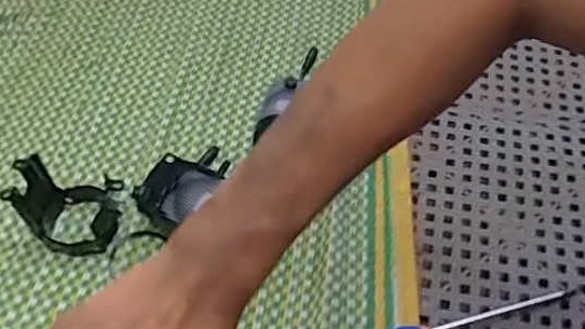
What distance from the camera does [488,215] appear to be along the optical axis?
780 mm

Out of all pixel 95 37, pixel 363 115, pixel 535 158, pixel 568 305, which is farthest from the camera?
pixel 95 37

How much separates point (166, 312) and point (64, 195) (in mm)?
468

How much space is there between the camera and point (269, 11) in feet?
3.263

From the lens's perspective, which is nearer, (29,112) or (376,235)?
(376,235)

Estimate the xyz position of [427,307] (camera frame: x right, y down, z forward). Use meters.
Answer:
(0.153, 0.161, 0.717)

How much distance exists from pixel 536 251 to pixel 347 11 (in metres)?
0.468

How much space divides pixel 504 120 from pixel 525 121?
0.091 ft

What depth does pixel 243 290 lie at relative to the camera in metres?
0.367

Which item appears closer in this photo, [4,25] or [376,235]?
[376,235]

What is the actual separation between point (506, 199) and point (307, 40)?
37.8 centimetres

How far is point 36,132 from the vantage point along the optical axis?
34.25 inches

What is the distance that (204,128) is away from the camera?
34.11 inches

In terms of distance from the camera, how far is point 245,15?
99.2 centimetres

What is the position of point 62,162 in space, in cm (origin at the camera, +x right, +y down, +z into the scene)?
(-30.2, -0.4, 84.0)

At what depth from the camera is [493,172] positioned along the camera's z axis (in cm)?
81.1

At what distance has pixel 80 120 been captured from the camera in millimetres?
880

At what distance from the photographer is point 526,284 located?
0.725m

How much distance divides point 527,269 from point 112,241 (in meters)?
0.490

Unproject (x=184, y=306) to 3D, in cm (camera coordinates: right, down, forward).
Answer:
(-6.0, 7.8, 35.6)

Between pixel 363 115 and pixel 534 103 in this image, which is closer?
pixel 363 115

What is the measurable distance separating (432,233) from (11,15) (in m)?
0.733

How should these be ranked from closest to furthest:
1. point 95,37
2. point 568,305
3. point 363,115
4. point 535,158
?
point 363,115, point 568,305, point 535,158, point 95,37
